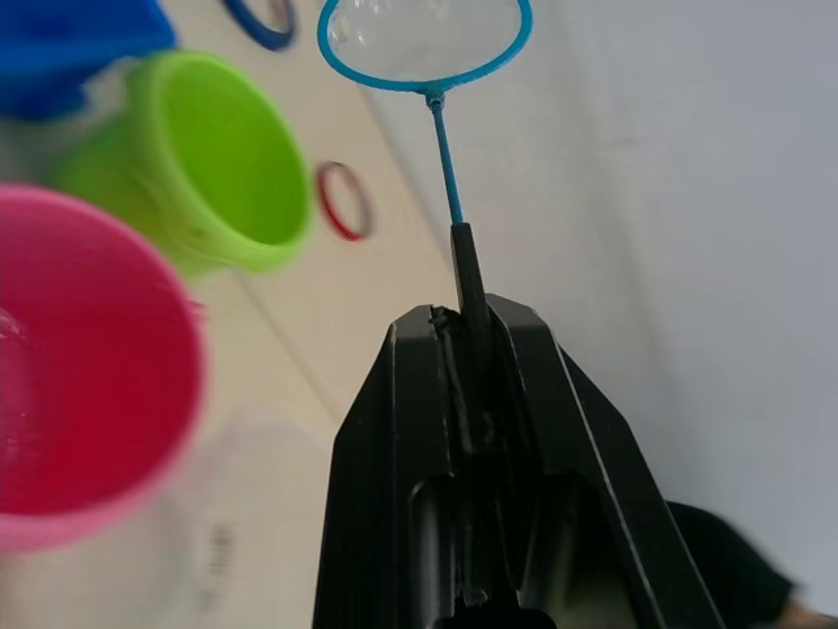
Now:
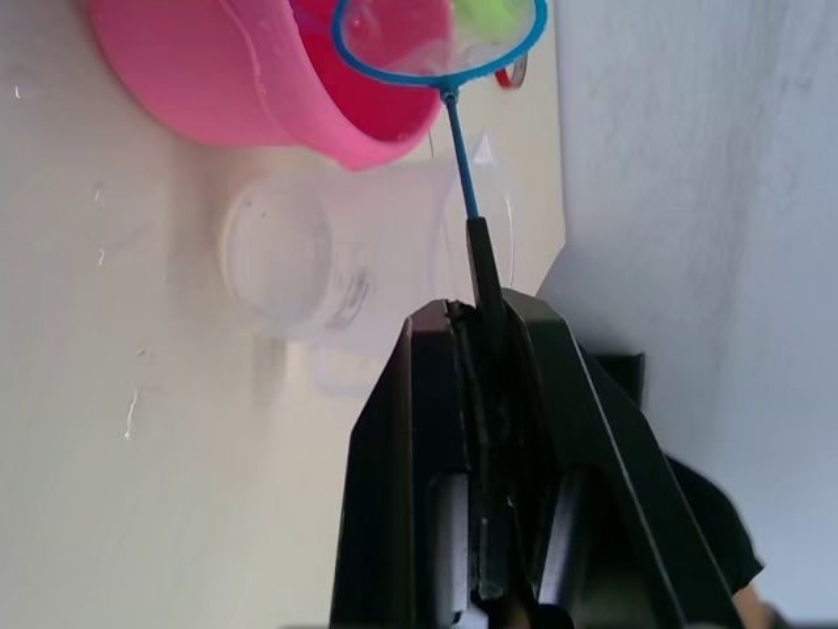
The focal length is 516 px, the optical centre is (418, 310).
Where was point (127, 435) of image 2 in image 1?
out of view
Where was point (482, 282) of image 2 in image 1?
on the gripper
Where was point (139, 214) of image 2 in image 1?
out of view
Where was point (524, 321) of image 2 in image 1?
on the gripper
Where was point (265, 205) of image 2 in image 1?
hidden
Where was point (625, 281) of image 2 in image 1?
hidden
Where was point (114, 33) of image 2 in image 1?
out of view
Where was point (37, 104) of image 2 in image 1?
out of view
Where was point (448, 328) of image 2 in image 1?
on the gripper
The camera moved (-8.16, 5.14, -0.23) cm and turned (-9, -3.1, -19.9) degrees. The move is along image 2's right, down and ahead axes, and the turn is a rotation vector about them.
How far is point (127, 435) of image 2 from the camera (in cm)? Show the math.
Match in image 1: out of view, so can't triangulate
Depth ≈ 21.6 cm
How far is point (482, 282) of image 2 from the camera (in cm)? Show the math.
Match in image 1: it moves with the camera, so can't triangulate
Depth ≈ 8.5 cm
